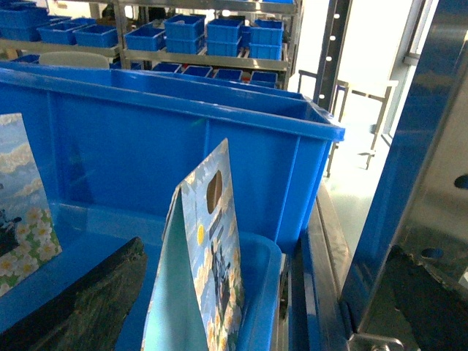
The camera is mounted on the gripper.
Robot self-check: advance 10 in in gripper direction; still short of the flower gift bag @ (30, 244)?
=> no
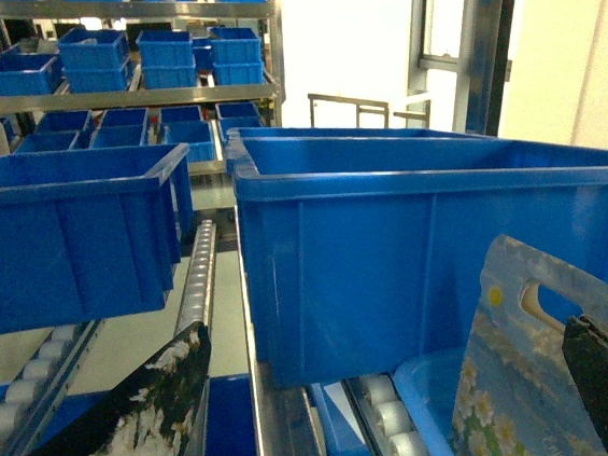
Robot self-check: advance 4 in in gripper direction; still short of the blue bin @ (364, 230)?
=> yes
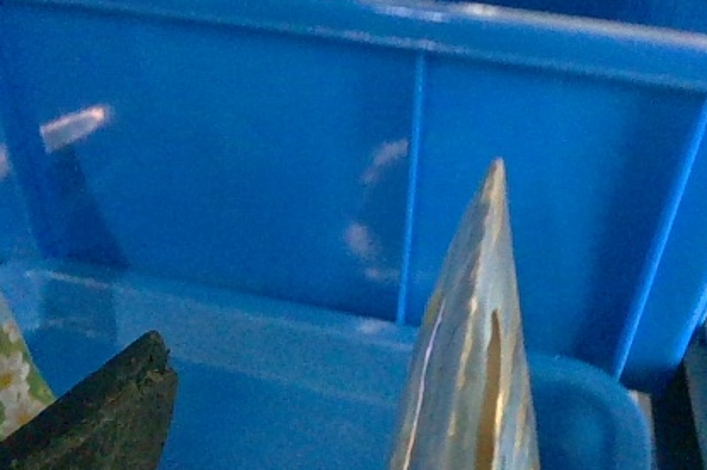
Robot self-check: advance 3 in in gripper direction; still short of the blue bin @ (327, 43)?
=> yes
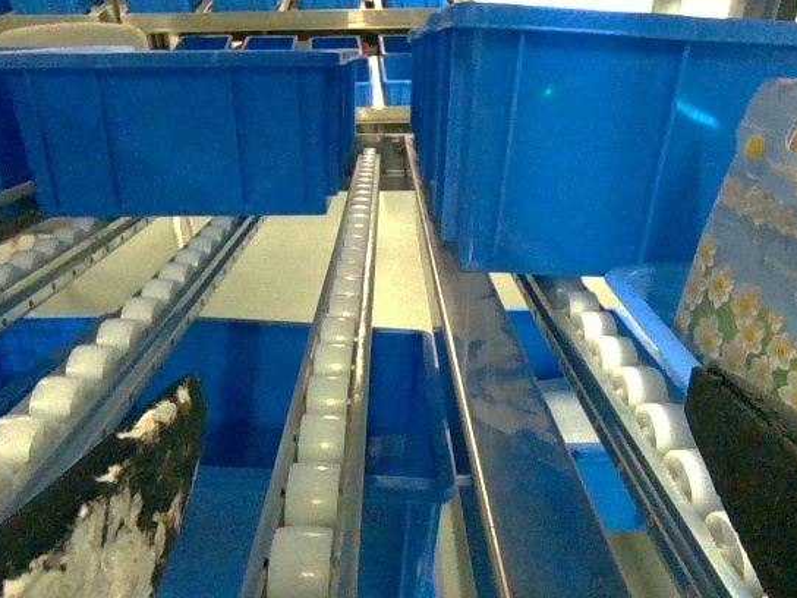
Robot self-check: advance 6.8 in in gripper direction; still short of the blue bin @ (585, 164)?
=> yes
